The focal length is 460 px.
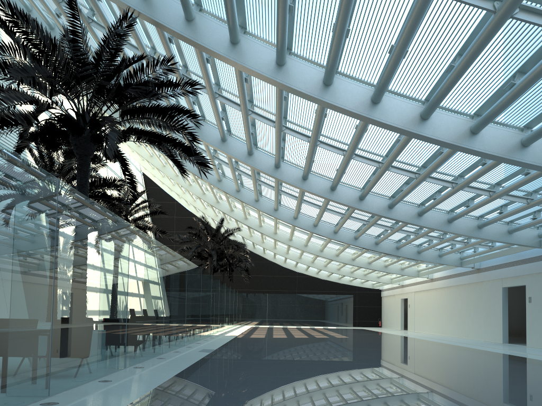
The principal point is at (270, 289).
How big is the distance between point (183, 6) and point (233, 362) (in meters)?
6.95

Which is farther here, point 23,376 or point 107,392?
point 107,392

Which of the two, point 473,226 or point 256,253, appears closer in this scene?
point 473,226

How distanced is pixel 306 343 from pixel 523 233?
798 cm

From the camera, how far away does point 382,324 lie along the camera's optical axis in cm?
3895

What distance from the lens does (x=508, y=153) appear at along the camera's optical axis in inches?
335

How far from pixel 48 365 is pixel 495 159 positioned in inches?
326

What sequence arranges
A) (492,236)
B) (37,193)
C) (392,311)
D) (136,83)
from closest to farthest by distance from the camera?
(37,193), (136,83), (492,236), (392,311)

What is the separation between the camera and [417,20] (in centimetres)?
613

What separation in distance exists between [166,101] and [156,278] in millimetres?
6560

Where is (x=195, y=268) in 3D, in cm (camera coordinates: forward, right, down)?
(1553, -256, -69)

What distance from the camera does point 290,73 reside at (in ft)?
28.2

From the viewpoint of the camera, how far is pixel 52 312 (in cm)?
554

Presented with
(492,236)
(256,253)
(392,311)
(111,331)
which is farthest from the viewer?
(256,253)

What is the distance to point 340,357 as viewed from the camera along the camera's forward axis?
11.9 m

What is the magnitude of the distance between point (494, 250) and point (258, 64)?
504 inches

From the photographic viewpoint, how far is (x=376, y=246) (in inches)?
813

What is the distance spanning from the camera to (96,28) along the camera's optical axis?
39.1 ft

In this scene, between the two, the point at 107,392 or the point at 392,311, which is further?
the point at 392,311

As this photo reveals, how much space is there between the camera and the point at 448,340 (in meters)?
20.4

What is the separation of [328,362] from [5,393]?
713cm

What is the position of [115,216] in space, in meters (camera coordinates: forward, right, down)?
(7.70, -2.59, -1.21)

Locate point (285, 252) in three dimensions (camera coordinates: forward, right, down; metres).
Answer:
(32.88, 1.04, -2.59)
